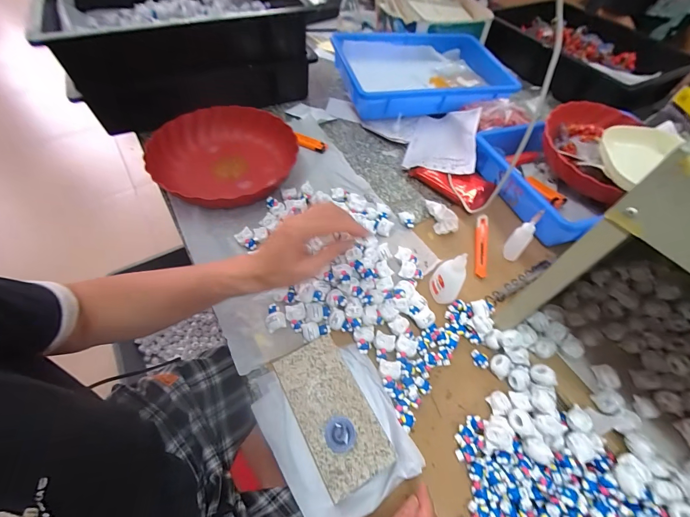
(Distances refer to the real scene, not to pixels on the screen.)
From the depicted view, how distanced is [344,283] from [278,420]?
172 mm

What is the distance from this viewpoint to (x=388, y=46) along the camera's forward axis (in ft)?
2.449

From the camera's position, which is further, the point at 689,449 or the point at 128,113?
the point at 128,113

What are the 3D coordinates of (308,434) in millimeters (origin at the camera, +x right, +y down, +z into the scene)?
(-37, 181, 325)

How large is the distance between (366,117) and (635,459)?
642mm

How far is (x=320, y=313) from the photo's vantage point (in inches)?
15.91

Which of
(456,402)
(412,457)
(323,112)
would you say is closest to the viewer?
(412,457)

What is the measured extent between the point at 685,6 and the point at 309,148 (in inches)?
49.08

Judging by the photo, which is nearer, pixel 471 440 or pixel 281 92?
pixel 471 440

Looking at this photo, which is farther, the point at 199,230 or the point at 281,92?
the point at 281,92

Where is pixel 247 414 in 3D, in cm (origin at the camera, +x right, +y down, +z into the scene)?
(-16.9, 27.2, 54.9)

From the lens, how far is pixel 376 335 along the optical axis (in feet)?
1.268

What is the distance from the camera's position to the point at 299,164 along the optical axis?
591 mm

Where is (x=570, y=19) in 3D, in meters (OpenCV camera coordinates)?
(0.646, -0.683, 0.903)

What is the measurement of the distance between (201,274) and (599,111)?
0.765 metres

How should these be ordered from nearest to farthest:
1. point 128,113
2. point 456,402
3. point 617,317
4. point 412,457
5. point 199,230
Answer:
point 412,457 < point 456,402 < point 617,317 < point 199,230 < point 128,113

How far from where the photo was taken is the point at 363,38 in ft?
2.414

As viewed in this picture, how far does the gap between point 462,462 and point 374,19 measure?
1.125m

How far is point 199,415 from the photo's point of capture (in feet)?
1.570

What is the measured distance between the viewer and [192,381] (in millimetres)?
527

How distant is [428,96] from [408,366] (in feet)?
1.712

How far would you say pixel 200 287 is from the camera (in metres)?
0.334

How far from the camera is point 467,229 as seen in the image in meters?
0.506
